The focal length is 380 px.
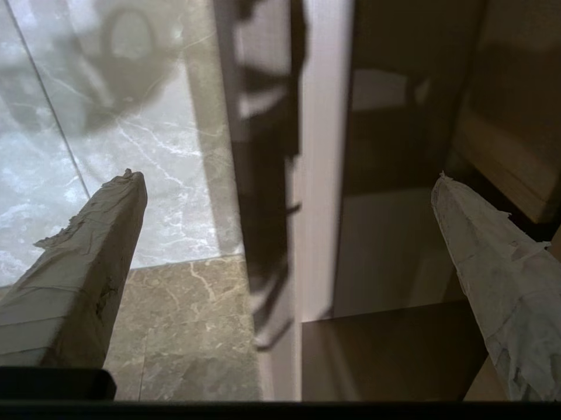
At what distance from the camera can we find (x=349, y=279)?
0.465m

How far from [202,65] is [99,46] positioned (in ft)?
0.462

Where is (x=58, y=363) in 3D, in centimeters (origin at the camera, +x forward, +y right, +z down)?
(6.4, -3.9, 2.7)

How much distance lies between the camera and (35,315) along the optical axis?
0.225 ft

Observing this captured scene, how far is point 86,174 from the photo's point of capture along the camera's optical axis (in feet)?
2.006

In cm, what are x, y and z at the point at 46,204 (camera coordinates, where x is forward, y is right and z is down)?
(63.2, -40.7, -1.0)

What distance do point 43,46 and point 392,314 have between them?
588 millimetres

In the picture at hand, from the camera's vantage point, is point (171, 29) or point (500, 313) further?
point (171, 29)

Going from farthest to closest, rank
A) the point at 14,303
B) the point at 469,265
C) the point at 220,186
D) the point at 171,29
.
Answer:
the point at 220,186
the point at 171,29
the point at 469,265
the point at 14,303

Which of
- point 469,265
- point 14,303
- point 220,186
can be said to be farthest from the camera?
point 220,186

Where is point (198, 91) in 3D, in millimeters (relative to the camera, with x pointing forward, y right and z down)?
(562, -123, -178)

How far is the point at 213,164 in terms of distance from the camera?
642 mm

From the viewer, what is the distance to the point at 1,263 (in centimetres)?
69.5

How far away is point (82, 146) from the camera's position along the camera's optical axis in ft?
1.905

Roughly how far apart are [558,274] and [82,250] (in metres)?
0.104

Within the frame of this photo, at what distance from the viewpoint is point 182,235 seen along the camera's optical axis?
28.51 inches

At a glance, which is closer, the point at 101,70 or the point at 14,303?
the point at 14,303

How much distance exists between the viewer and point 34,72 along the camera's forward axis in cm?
50.5

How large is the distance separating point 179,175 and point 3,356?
1.976ft

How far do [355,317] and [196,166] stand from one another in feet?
1.152

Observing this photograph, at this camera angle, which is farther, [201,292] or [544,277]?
[201,292]

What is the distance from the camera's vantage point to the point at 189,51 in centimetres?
52.5

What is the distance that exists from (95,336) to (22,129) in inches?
23.84
